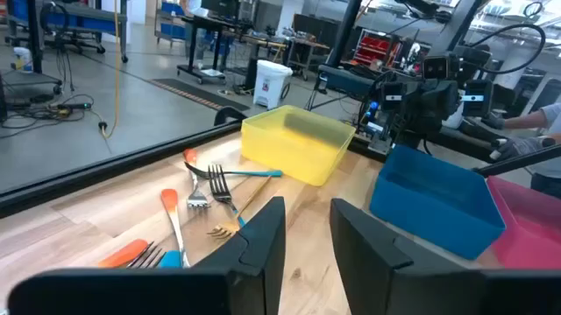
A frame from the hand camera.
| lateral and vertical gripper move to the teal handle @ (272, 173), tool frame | 30 mm left / 135 mm down |
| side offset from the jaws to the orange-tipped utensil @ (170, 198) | 158 mm left |
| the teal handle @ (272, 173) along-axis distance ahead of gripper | 359 mm |
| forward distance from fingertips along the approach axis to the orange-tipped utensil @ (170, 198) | 235 mm |
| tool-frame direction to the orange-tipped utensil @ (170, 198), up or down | down |
